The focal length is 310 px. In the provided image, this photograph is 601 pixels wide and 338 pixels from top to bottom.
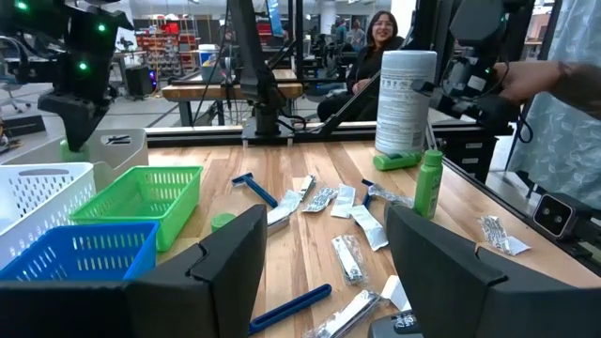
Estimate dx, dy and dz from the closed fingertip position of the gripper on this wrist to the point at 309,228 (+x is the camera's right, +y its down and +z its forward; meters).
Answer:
(-0.001, 0.057, 0.305)

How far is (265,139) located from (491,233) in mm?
501

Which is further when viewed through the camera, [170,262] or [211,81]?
[211,81]

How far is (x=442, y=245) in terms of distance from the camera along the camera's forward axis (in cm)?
7.5

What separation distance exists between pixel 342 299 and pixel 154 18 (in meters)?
4.85

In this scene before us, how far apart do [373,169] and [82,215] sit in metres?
0.47

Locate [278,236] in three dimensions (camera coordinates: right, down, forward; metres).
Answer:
(-0.032, 0.084, 0.400)

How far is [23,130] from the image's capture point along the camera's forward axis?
11.309ft

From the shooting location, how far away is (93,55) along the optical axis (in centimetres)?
42.8

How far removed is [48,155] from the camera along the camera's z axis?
50.5 centimetres

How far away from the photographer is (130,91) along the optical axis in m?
4.31

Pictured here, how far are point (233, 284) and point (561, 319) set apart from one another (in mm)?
59

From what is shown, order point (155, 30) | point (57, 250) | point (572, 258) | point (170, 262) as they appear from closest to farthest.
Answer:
point (170, 262)
point (57, 250)
point (572, 258)
point (155, 30)

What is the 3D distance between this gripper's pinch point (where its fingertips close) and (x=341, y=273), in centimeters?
24.6

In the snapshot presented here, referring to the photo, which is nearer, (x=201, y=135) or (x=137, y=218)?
(x=137, y=218)

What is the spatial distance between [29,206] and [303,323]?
41.6cm

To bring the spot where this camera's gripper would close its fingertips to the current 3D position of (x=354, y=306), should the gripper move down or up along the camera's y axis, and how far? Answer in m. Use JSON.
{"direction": "down", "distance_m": 0.106}

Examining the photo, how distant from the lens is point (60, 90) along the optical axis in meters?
0.42

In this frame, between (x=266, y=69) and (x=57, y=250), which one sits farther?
(x=266, y=69)

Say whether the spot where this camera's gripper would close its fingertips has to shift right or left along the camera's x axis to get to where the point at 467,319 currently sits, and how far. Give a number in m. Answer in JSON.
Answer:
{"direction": "right", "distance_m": 0.025}

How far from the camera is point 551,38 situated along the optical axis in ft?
6.45

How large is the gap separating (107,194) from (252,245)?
409 mm

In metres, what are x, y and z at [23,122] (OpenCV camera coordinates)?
(-3.169, -0.565, 3.431)

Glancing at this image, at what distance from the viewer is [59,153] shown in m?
0.53

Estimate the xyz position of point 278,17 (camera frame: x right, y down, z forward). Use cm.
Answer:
(-21.3, -136.0, 266.7)

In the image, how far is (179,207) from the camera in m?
0.40

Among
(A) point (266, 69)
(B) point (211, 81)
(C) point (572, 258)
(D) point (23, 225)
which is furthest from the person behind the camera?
(B) point (211, 81)
